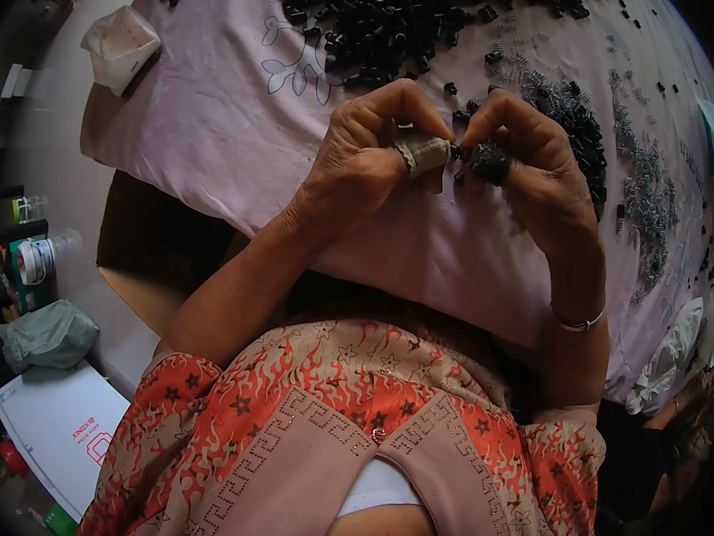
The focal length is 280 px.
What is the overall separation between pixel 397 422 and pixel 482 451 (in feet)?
0.24

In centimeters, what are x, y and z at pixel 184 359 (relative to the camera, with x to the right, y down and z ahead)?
(-13.8, 7.5, 18.1)

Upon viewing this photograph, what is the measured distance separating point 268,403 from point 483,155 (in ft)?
0.67

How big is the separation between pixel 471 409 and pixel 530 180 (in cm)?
16.9

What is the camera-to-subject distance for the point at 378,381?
7.07 inches

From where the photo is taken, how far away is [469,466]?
0.443ft

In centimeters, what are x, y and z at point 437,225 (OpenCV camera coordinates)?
(6.8, -3.5, 22.2)

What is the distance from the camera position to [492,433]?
162 mm

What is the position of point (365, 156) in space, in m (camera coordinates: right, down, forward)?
(0.005, -0.064, 0.149)

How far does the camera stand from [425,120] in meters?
0.14

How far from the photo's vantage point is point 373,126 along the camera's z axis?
0.494 ft

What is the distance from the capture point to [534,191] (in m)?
0.13

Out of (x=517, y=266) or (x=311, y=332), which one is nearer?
(x=311, y=332)

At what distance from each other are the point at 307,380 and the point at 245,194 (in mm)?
169

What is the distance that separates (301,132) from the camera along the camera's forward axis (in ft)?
0.69

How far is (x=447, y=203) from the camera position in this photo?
21.4 centimetres

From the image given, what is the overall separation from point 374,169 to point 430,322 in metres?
0.17

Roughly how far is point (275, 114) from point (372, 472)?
11.16 inches

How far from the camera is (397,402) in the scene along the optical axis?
16.9 centimetres
